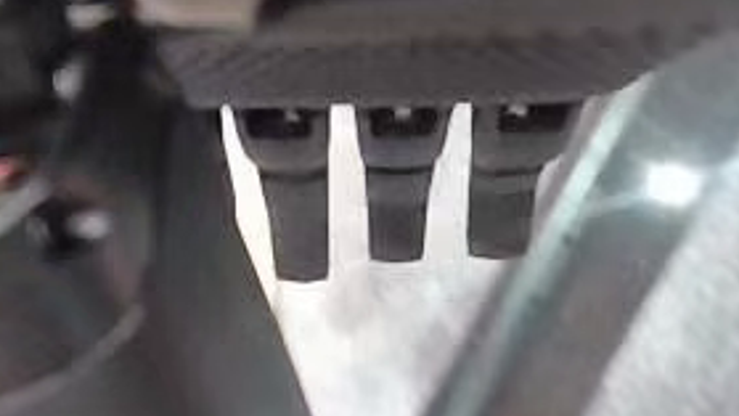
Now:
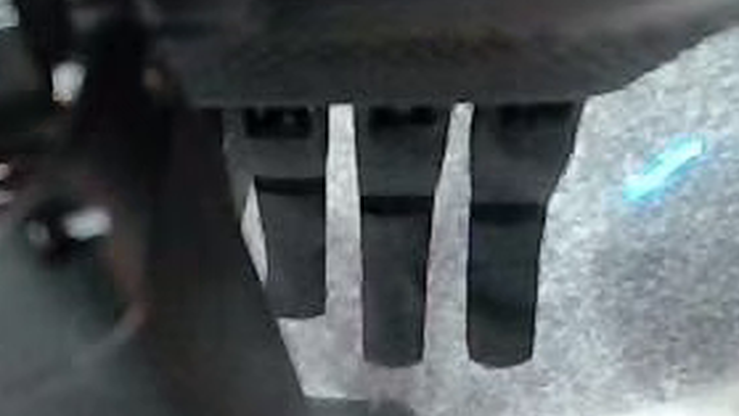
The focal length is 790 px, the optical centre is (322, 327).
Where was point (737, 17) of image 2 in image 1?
on the gripper
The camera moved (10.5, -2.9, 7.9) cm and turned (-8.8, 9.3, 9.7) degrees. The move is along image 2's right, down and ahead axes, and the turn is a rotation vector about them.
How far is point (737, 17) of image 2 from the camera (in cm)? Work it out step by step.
Match in image 1: it moves with the camera, so can't triangulate
Estimated depth: about 5.3 cm
